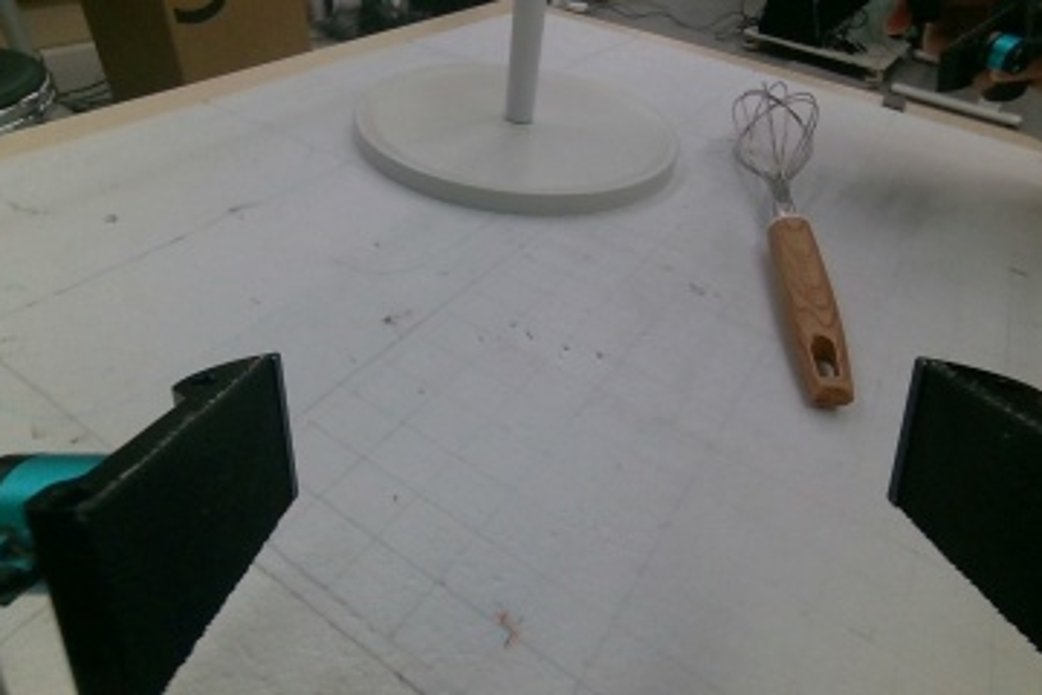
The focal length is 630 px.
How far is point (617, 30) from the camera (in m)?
0.705
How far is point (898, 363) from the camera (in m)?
0.284
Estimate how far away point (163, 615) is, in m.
0.067
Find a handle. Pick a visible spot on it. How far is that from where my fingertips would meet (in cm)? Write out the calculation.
Where the fingertips would meet: at (583, 389), depth ~ 11.4 cm
Handle: at (811, 314), depth ~ 27.6 cm
Forward = object depth - fingertip depth = 27.6 - 11.4 = 16.2 cm
Right of the fingertips ~ 11.5 cm
Down from the fingertips ~ -2.2 cm
Distance = sqrt(forward**2 + right**2 + down**2) = sqrt(16.2**2 + 11.5**2 + (-2.2)**2) = 20.0 cm
